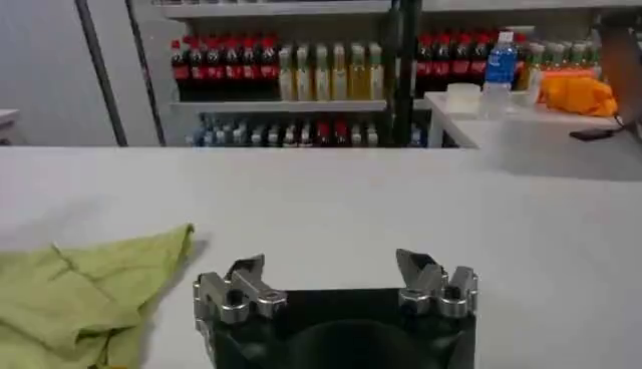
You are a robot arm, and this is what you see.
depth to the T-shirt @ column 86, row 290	33.3cm
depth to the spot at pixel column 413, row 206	47.5cm
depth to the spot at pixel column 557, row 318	29.3cm
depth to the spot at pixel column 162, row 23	175.0cm
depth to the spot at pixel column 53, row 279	35.0cm
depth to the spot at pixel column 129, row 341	27.6cm
